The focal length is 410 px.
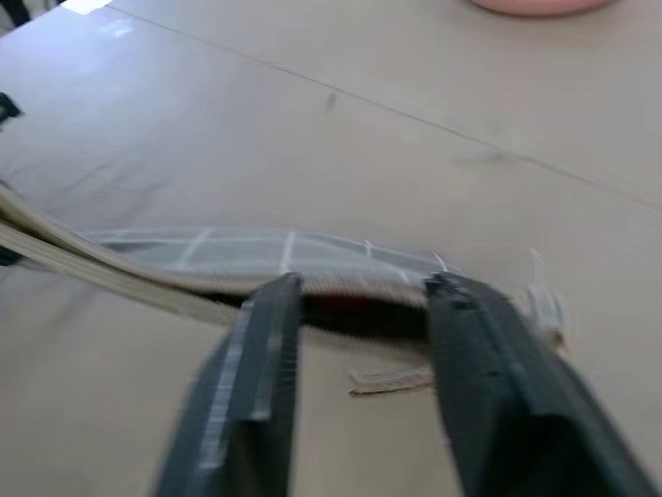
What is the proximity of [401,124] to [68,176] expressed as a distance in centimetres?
28.4

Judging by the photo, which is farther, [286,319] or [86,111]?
[86,111]

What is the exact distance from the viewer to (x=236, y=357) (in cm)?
6.6

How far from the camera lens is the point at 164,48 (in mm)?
450

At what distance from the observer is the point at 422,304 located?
0.100 meters

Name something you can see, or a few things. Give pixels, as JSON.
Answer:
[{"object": "loose pale cord", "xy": [387, 380]}]

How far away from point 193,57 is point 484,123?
1.004 feet

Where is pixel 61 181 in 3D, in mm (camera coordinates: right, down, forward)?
(-226, -57, 347)

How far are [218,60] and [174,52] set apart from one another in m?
0.063

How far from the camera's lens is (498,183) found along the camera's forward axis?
271 mm

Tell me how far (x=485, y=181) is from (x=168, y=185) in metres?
0.234

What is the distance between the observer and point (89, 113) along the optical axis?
403 millimetres

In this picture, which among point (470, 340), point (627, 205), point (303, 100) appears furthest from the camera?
point (303, 100)

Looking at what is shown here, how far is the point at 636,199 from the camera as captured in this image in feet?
0.800

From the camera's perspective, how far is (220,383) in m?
0.061

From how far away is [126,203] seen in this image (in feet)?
1.029

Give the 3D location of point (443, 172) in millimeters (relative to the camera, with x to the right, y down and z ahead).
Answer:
(82, -53, 285)

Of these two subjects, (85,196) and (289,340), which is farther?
(85,196)
